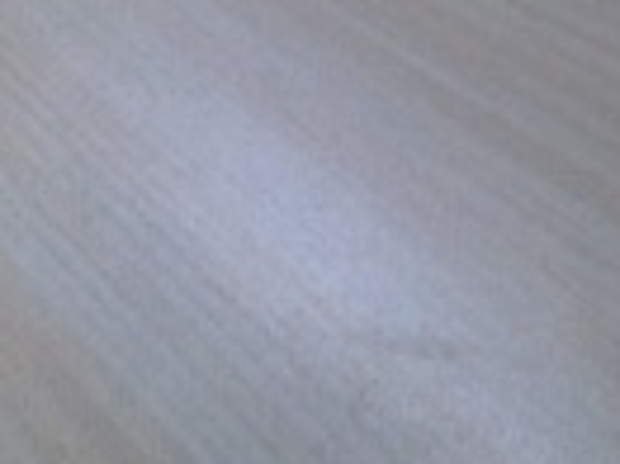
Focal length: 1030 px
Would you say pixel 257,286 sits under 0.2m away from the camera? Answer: yes
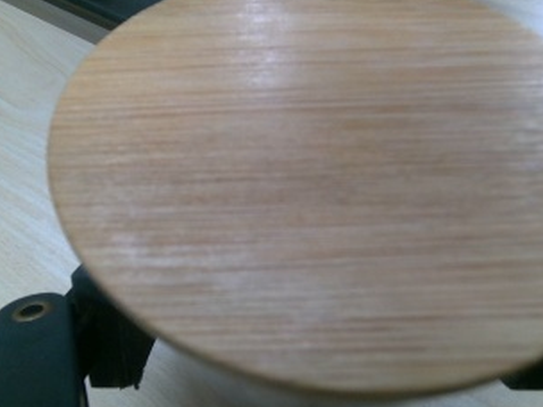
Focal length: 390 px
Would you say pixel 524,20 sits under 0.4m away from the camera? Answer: yes
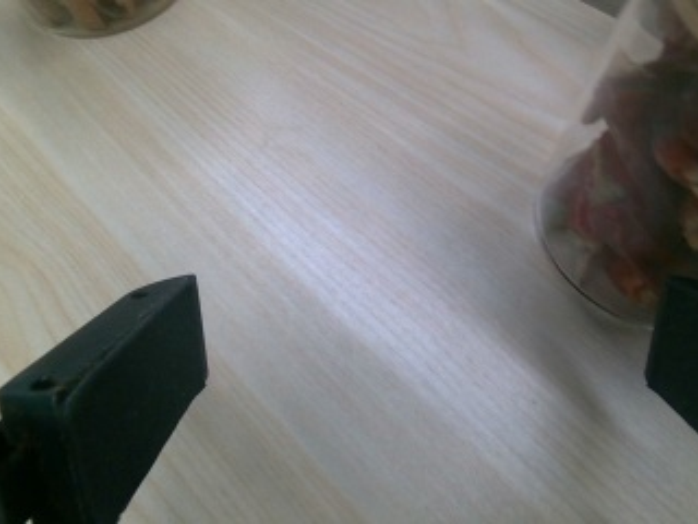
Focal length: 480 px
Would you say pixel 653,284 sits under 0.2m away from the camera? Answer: yes
